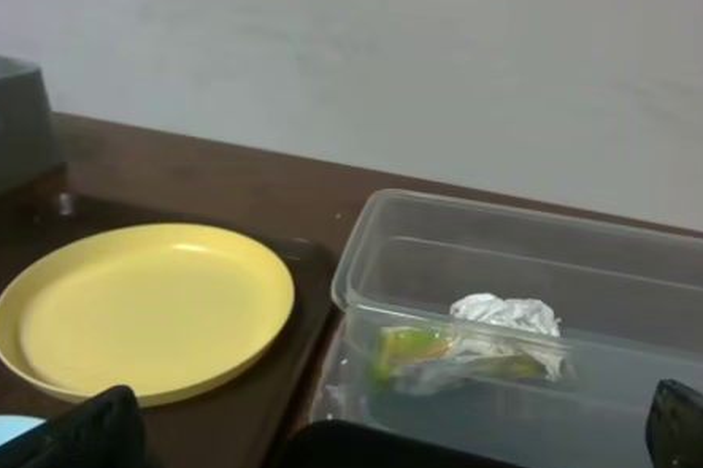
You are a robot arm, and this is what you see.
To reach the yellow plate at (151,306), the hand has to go left.
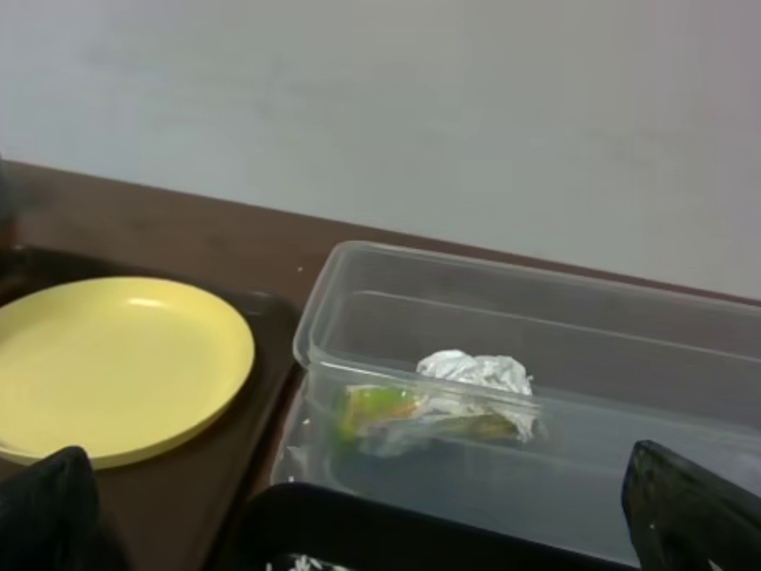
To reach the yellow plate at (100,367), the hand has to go left.
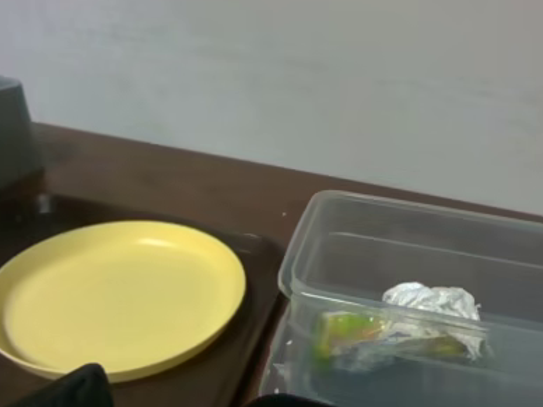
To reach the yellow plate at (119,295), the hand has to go left.
